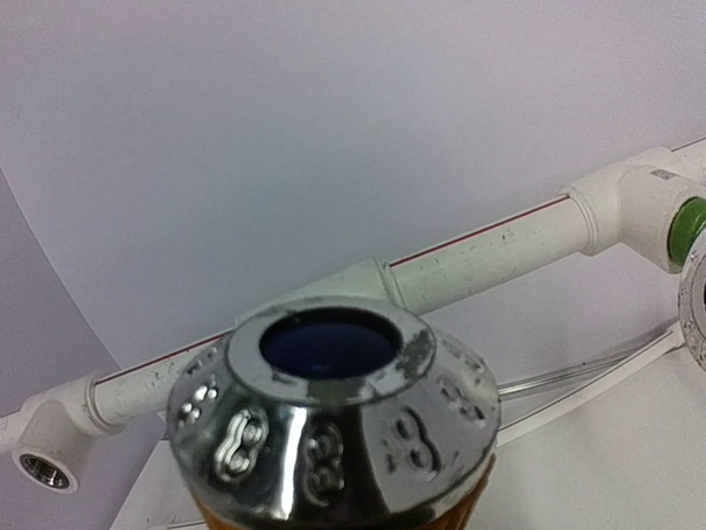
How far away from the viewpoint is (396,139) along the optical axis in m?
0.448

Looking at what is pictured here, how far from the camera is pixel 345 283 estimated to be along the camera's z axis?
14.8cm

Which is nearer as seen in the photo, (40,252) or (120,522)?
(120,522)

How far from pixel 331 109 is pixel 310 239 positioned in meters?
0.173

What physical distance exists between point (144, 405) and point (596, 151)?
50.5cm

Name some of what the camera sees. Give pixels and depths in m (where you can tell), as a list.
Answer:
- green collar (690,229)
- T-fitting (363,280): 0.148 m
- yellow-orange water faucet (335,427)

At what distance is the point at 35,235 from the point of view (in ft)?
1.974

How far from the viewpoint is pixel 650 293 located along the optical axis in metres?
0.485

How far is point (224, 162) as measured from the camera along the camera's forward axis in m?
0.489

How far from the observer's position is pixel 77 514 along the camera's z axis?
20.32 inches

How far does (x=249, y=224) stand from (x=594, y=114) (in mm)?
461

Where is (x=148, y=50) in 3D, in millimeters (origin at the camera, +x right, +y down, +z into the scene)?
(-262, -281, 427)

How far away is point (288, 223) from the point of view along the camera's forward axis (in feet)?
1.704

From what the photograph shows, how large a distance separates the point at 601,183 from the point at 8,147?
2.718 ft

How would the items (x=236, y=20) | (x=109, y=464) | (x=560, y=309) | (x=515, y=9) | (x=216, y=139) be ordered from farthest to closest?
(x=109, y=464) → (x=560, y=309) → (x=216, y=139) → (x=236, y=20) → (x=515, y=9)

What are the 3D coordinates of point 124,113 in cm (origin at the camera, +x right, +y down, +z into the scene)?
(-31.6, -21.3, 47.2)

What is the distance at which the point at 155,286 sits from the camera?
607mm

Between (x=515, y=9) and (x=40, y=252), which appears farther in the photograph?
(x=40, y=252)
